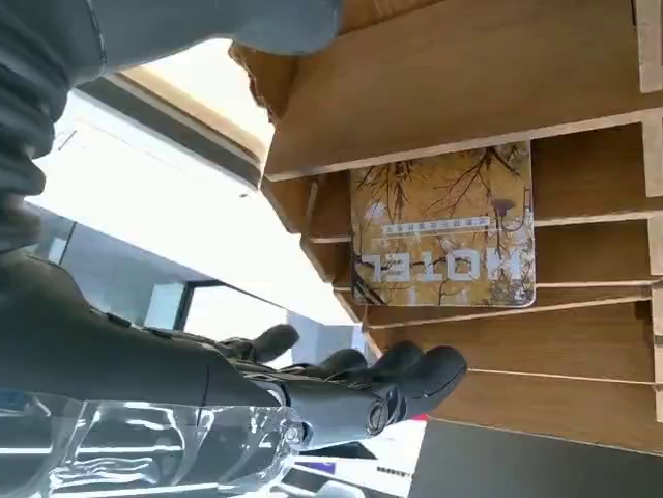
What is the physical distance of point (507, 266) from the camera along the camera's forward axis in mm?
111

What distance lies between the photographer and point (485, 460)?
257 mm

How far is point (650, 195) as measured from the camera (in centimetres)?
9.6

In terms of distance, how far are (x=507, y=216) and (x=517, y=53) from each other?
39 mm

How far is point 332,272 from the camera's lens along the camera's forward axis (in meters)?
0.16

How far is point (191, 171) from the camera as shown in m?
0.26

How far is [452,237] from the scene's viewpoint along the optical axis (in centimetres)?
12.0

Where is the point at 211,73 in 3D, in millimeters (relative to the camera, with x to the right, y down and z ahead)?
(-58, -86, 222)

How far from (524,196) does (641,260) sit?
1.45 inches

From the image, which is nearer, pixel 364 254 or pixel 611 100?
pixel 611 100

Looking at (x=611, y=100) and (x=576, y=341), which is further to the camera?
(x=576, y=341)

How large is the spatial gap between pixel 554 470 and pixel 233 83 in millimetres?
264

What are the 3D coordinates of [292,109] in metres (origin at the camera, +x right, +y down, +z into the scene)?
(-0.012, -0.045, 0.144)

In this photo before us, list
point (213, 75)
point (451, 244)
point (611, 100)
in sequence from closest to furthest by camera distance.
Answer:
1. point (611, 100)
2. point (451, 244)
3. point (213, 75)

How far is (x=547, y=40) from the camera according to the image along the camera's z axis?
10.1 centimetres

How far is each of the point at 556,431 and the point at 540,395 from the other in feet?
0.05

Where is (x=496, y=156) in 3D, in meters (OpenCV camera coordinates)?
(0.043, -0.024, 0.115)

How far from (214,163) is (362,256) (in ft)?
0.50

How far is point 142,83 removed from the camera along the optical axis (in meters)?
0.23

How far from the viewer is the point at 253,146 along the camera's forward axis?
0.906 ft

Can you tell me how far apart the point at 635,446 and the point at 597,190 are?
4.28 inches

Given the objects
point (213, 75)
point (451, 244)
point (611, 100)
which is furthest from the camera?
point (213, 75)

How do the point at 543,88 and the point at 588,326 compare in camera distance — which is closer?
the point at 543,88
